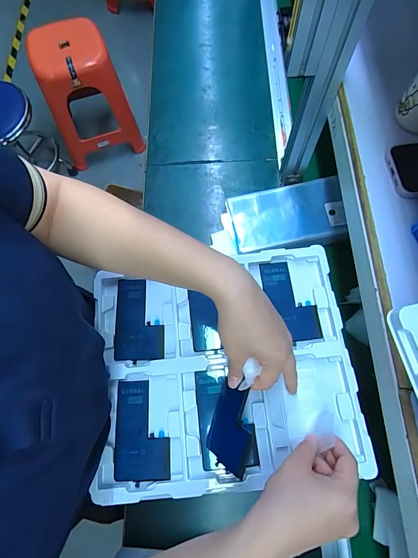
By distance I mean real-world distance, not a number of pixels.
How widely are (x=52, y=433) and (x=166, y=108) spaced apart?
783mm

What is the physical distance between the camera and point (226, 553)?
0.258 meters

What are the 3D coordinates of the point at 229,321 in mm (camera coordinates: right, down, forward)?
(19, 40, 284)

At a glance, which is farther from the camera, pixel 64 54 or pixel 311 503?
pixel 64 54

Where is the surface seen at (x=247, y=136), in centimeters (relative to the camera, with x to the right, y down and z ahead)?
(8.8, -32.8, 70.0)

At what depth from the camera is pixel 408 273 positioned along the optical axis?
0.399 metres

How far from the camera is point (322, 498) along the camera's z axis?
271 mm

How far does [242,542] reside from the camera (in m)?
0.260

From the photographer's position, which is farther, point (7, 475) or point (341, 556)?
point (341, 556)

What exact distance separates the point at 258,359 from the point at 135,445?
18.8 cm

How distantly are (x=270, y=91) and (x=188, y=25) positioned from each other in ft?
1.015

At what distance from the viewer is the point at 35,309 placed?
0.682 ft

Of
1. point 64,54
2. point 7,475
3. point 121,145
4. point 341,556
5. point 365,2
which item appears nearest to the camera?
point 7,475

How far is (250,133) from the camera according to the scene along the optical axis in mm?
701

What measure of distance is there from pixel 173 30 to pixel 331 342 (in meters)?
0.918

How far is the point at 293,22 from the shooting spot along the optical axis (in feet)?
1.225

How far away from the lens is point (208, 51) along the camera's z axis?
2.564 ft

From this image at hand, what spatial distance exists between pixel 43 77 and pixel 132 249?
1250 millimetres

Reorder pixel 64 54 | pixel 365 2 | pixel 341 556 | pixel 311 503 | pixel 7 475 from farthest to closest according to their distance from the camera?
pixel 64 54, pixel 341 556, pixel 365 2, pixel 311 503, pixel 7 475

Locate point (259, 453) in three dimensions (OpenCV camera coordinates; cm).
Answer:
(5.9, 20.1, 35.2)

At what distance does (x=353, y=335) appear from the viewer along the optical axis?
55.0 cm

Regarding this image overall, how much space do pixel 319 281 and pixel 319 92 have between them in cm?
28.1

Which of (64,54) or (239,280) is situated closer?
(239,280)
